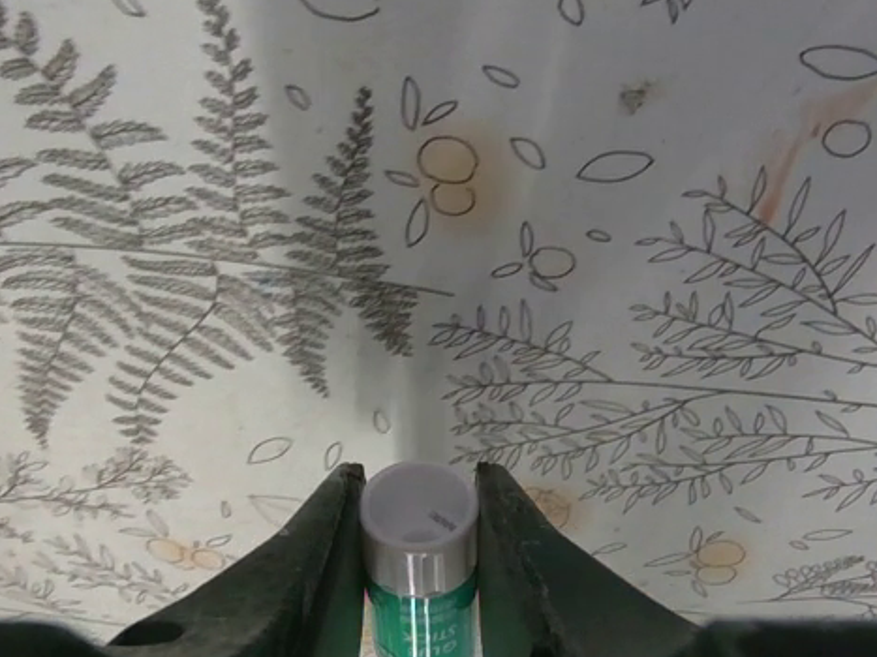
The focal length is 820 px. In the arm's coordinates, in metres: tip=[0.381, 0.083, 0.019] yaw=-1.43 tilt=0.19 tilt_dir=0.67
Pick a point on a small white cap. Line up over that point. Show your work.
Small white cap: at (419, 496)
Spot straight below the gripper: (420, 482)
Offset right in the picture ≈ 0.002 m
Offset up in the picture ≈ 0.014 m
Picture right, in the arm's axes = (cos(yaw), sin(yaw)) = (cos(-1.43), sin(-1.43)) = (0.140, -0.990)
Picture up, in the arm's axes = (-sin(yaw), cos(yaw)) = (0.990, 0.140)
Move = offset right × picture right + offset up × picture up = 0.002 × (0.140, -0.990) + 0.014 × (0.990, 0.140) = (0.014, 0.000) m
New position = tip + move = (0.381, 0.083) + (0.014, 0.000) = (0.395, 0.083) m
Length of the move = √(0.014² + 0.000²) = 0.014 m
Lined up before the move (within 0.02 m)? 0.014 < 0.02, so yes
